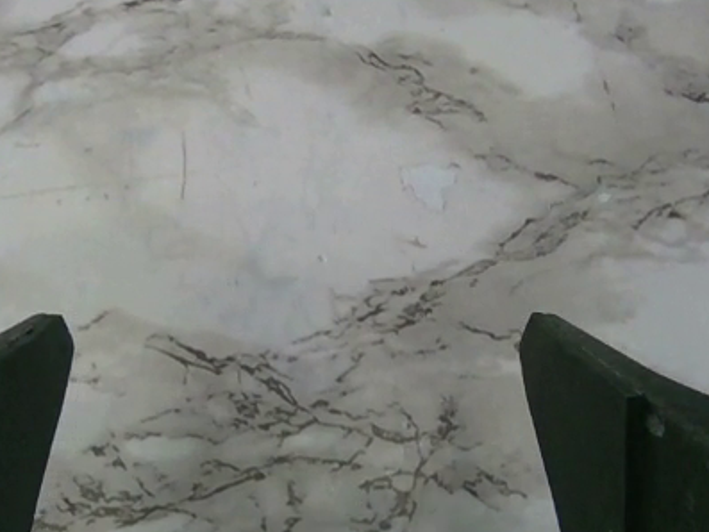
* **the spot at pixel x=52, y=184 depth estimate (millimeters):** 211
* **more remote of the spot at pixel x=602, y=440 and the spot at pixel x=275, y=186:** spot at pixel x=275, y=186
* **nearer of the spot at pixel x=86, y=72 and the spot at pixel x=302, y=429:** spot at pixel x=302, y=429
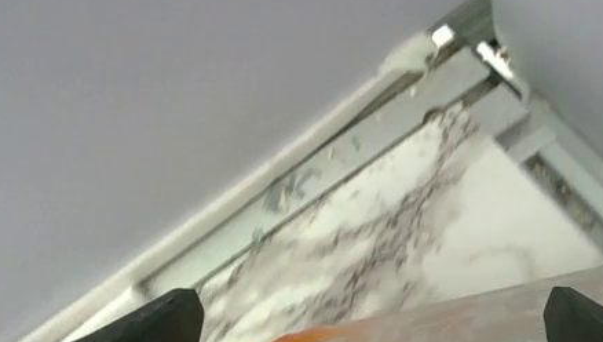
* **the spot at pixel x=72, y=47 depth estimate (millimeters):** 218
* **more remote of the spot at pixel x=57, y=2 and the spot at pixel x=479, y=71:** spot at pixel x=479, y=71
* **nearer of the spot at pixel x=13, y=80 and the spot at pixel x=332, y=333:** spot at pixel x=332, y=333
